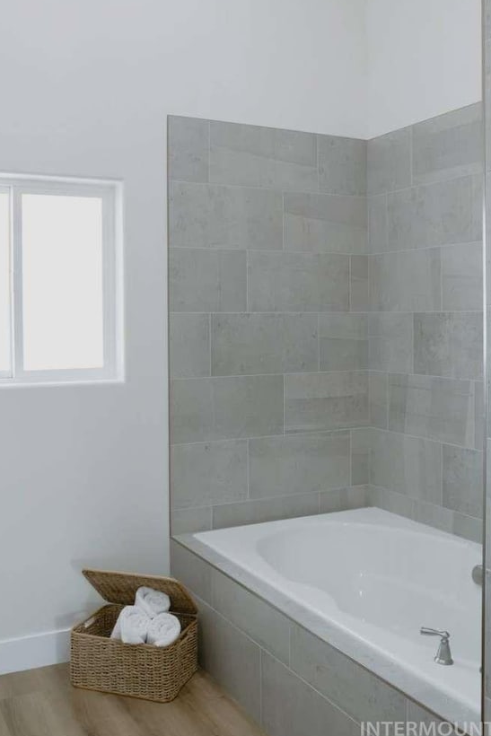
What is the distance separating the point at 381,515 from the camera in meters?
3.54

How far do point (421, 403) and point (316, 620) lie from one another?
1.26 m

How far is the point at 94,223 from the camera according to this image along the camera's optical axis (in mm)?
3239

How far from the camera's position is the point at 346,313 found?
11.9ft

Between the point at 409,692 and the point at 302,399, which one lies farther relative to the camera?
the point at 302,399

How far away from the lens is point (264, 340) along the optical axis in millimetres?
3431

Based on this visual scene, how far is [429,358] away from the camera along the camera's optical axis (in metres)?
3.29

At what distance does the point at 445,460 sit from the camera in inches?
127

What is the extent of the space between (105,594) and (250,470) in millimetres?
788

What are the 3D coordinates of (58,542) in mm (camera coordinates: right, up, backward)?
(-720, -674, -3103)

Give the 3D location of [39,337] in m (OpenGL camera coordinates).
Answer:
(-0.81, 0.12, -3.16)

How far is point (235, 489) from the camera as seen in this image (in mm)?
3401

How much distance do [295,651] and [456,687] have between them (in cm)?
60

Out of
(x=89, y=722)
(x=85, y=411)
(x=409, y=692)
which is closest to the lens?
(x=409, y=692)

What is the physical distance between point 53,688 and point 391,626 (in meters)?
1.27

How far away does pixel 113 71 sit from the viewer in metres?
3.12

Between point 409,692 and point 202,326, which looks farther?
point 202,326

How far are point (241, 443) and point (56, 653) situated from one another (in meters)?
1.10

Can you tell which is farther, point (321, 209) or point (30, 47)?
point (321, 209)

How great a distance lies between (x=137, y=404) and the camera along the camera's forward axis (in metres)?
3.22

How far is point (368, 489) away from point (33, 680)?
1.66 meters

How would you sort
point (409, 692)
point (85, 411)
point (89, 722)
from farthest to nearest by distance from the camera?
1. point (85, 411)
2. point (89, 722)
3. point (409, 692)

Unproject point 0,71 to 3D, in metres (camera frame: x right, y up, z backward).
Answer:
(-0.89, 1.07, -2.93)
